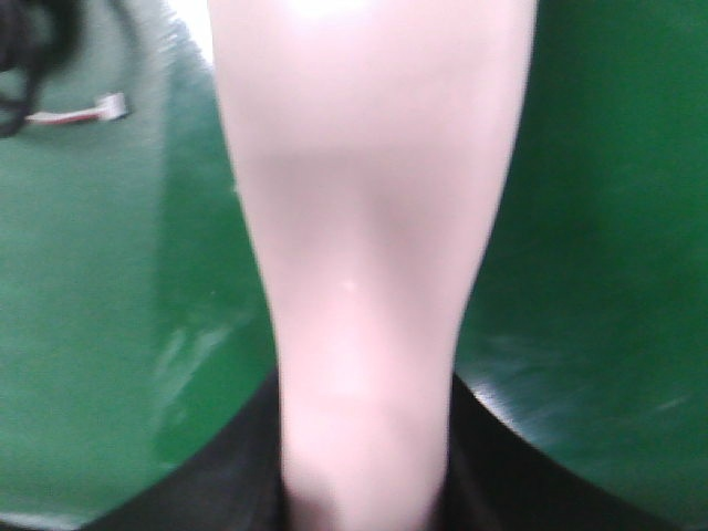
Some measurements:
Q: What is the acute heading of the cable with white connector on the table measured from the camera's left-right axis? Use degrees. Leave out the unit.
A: 5
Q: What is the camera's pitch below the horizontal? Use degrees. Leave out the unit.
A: 70
